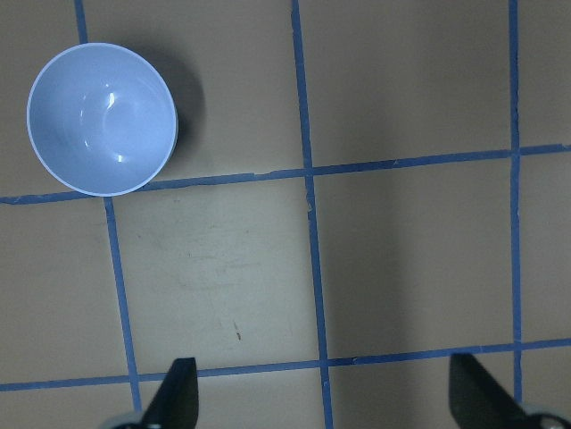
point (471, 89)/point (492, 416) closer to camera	point (492, 416)
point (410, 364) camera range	521 millimetres
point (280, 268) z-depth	499 millimetres
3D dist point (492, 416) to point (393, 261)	395 millimetres
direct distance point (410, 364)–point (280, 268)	204 millimetres
